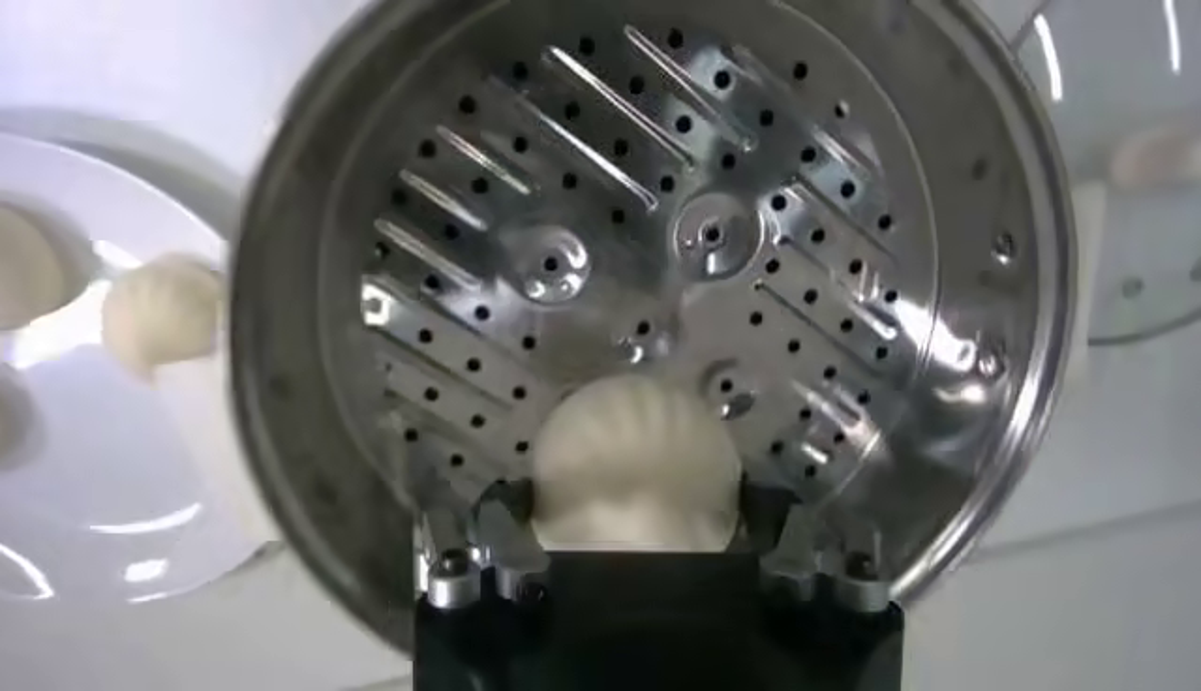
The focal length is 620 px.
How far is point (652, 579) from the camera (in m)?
0.15
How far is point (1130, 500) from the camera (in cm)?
54.7
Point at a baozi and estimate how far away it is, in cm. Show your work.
Pixel: (633, 460)
Opposite edges: (533, 460), (739, 465)
Span in the image = √((739 − 533)² + (465 − 460)²) = 206 px
Actual span ≈ 7.8 cm
Depth = focal length × actual span / span in the image = 620 × 7.8 / 206 = 23.5 cm
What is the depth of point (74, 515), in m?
0.43
